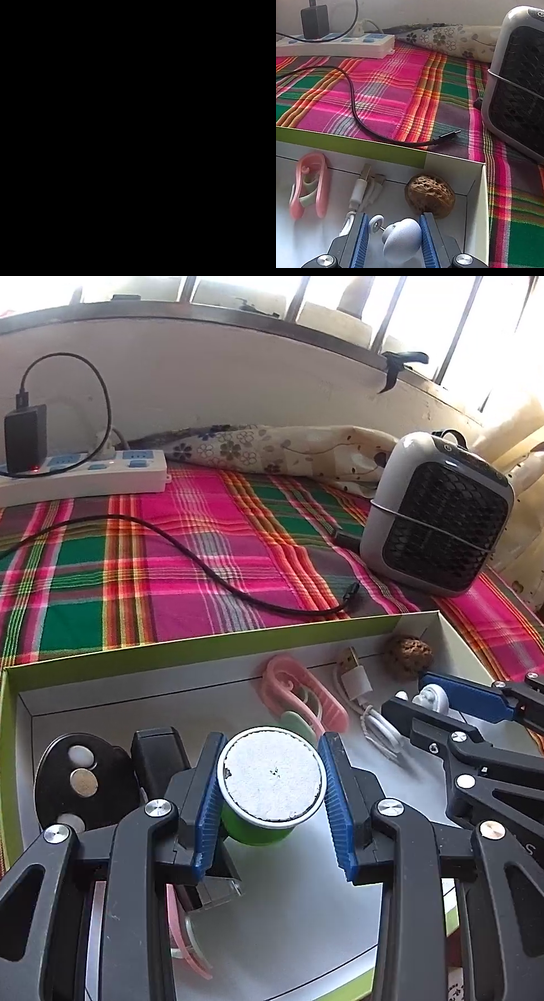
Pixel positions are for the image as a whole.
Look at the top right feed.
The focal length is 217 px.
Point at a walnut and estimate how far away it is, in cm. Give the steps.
Position in the image: (430, 195)
Endpoints: (404, 189), (455, 200)
Apparent size = √((455 - 404)² + (200 - 189)²) = 52 px
True size ≈ 3.1 cm
Distance = focal length × true size / apparent size = 217 × 3.1 / 52 = 12.9 cm
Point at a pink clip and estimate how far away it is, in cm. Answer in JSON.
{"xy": [309, 185], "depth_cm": 13.5}
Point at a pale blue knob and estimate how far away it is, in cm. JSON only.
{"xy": [402, 239], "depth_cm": 10.0}
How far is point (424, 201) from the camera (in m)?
0.122
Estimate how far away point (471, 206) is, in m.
0.130
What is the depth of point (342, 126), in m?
0.198
